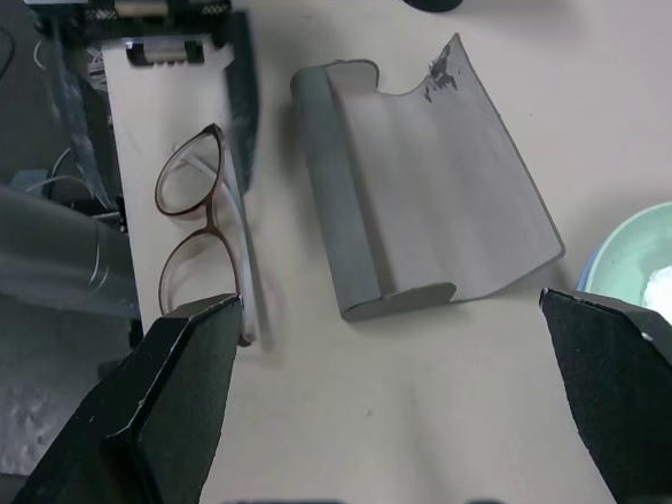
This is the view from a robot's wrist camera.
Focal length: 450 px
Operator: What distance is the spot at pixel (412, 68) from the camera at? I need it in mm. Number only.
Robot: 317
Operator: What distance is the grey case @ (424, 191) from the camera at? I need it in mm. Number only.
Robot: 266
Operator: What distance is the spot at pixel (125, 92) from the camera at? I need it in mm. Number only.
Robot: 278
